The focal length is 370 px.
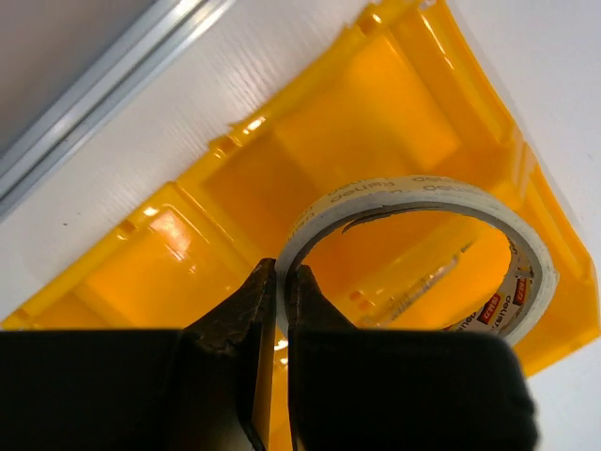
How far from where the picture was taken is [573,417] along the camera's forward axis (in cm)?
35.8

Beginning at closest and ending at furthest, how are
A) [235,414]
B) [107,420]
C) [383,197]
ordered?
1. [107,420]
2. [235,414]
3. [383,197]

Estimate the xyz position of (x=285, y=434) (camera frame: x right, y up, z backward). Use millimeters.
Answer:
(-13, -188, -335)

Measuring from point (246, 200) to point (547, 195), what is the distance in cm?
20.9

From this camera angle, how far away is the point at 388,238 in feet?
0.77

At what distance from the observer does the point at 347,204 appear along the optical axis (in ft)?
0.38

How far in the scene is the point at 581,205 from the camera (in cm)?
28.7

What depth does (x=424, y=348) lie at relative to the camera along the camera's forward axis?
3.3 cm

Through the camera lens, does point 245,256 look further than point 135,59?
No

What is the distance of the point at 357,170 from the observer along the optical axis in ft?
0.88

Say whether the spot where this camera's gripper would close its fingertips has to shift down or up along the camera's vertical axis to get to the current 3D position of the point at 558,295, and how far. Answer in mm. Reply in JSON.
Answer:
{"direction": "down", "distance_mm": 31}

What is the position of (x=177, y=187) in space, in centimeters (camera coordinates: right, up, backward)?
(-6.4, 2.2, -19.2)

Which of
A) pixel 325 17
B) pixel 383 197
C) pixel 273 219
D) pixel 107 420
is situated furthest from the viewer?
pixel 273 219

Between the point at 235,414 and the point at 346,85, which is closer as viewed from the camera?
the point at 235,414

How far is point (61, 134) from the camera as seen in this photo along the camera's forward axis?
0.27 metres

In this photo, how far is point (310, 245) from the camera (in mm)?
124

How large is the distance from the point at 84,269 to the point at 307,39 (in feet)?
0.65

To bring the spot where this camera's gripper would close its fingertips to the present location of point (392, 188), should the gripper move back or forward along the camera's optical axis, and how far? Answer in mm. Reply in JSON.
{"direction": "back", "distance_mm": 32}

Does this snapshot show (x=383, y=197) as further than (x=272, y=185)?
No

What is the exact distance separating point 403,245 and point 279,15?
0.548ft

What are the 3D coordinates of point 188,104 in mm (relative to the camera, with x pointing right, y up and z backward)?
(-77, 85, -253)

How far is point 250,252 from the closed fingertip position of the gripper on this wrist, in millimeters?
61

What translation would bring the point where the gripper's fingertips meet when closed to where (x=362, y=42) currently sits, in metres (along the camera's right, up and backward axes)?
(0.036, 0.106, -0.027)

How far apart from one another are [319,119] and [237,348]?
0.22 metres

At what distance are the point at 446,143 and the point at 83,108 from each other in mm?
265

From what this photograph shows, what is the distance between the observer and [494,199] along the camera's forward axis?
0.386 ft

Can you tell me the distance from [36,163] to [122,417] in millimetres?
317
